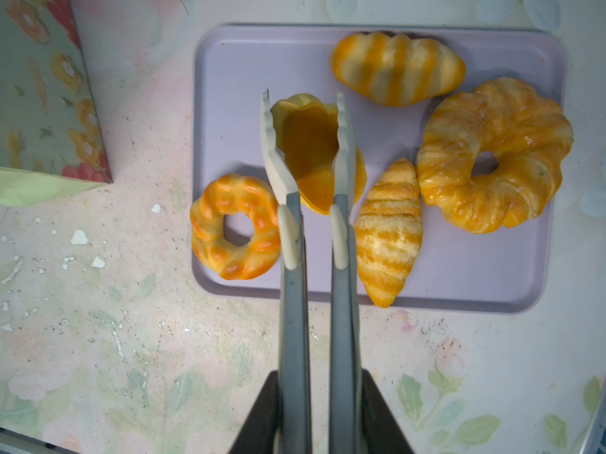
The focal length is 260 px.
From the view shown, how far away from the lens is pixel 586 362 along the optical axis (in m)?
0.264

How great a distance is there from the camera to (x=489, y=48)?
0.264 m

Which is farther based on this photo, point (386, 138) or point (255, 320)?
point (255, 320)

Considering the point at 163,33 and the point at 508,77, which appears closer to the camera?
the point at 508,77

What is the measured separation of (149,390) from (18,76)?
0.318 meters

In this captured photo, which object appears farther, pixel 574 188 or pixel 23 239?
pixel 23 239

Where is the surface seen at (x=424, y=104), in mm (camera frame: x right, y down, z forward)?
(131, -122, 272)

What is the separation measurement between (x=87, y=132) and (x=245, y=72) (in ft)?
0.585

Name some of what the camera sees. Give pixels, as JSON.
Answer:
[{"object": "orange bun", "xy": [310, 153]}]

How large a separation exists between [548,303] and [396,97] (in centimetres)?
26.9

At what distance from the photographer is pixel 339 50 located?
25.4 centimetres

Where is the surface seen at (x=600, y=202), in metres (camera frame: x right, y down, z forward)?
(0.320, -0.025, 0.260)

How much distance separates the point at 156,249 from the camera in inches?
12.11

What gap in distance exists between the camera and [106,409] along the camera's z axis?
0.319 m

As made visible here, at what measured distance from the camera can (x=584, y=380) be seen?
0.265 m

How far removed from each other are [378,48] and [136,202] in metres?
0.301

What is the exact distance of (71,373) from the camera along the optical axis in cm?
32.2

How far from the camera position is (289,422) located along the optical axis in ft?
0.217
